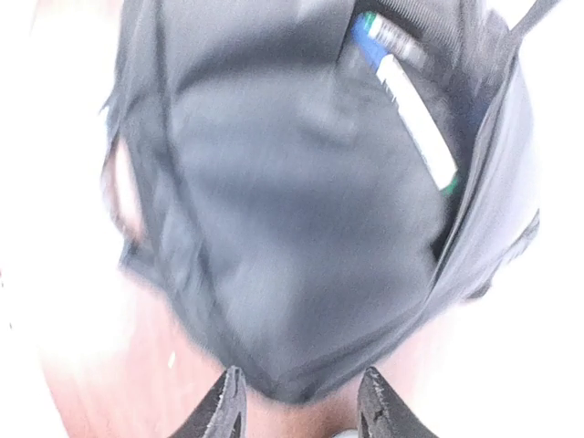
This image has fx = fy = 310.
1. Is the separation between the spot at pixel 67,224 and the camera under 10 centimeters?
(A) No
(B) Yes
(A)
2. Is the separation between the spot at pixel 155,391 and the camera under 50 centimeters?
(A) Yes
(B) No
(A)
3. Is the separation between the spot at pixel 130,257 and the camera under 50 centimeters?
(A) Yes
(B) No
(A)
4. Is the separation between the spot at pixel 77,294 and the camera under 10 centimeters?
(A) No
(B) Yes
(A)
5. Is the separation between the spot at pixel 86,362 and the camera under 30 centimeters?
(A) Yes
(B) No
(A)
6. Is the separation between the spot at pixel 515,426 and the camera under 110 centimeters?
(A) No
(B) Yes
(B)
